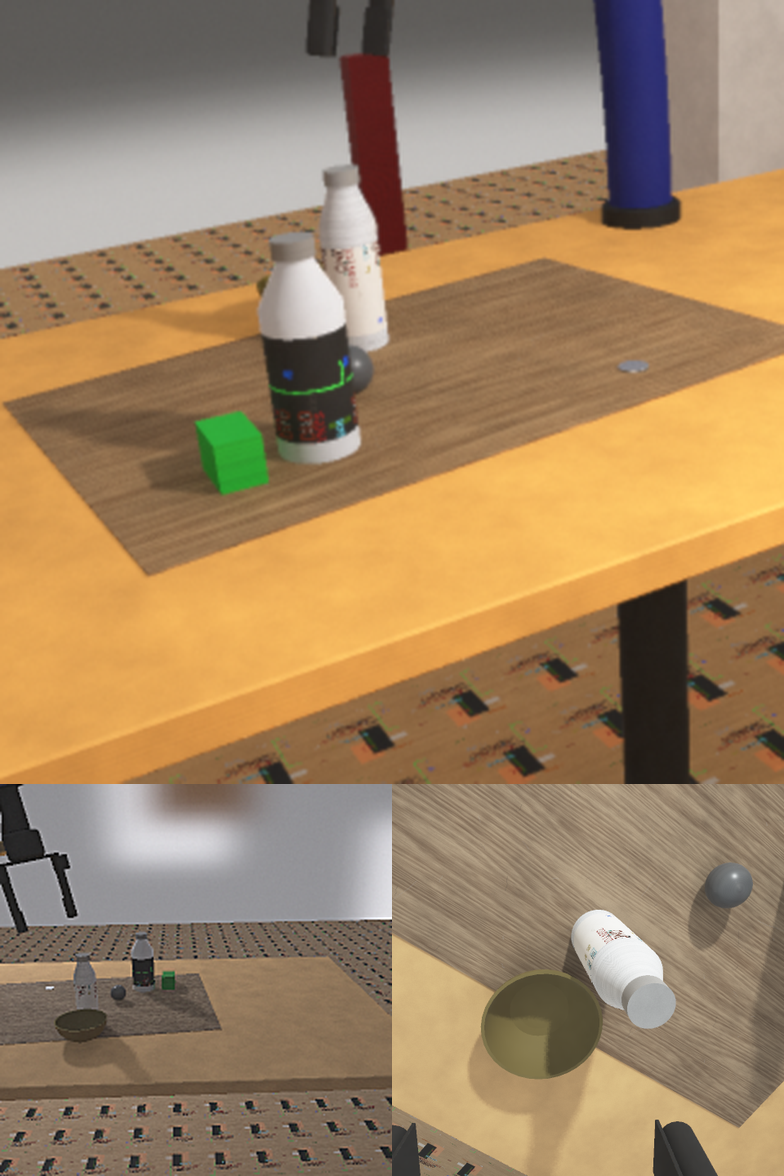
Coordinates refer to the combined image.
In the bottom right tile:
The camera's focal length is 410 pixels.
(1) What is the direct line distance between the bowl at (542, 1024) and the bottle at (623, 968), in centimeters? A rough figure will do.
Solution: 17 centimeters.
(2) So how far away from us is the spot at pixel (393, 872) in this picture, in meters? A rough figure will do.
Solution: 0.34 meters.
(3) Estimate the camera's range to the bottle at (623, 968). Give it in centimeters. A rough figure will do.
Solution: 27 centimeters.
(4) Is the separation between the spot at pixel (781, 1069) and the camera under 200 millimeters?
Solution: No.
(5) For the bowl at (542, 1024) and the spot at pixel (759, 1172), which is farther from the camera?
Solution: The spot at pixel (759, 1172).
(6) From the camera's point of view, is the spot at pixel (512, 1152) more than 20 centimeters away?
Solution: Yes.
